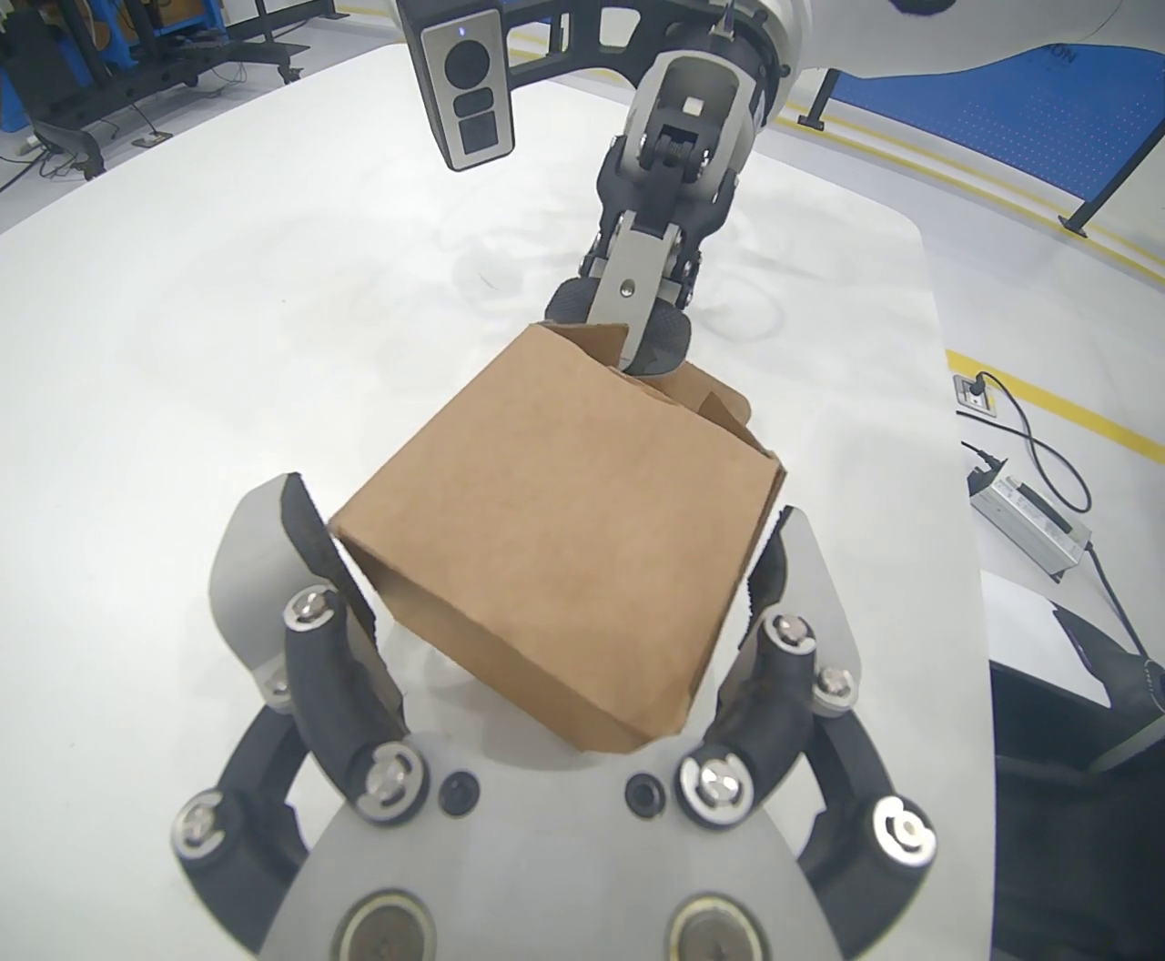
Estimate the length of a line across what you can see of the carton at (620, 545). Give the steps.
Real span ≈ 8.4 cm
Edges: (436, 414), (725, 620)
Span in pixels = √((725 − 436)² + (620 − 414)²) = 355 px
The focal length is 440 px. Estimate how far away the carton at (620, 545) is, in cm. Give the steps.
Depth = focal length × real span ÷ span in pixels = 440 × 8.4 ÷ 355 = 10.4 cm
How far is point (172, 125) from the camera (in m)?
1.585
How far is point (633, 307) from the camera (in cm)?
15.7
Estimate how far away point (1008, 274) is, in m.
1.652
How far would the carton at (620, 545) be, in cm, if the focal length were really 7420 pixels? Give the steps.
Depth = focal length × real span ÷ span in pixels = 7420 × 8.4 ÷ 355 = 175.6 cm
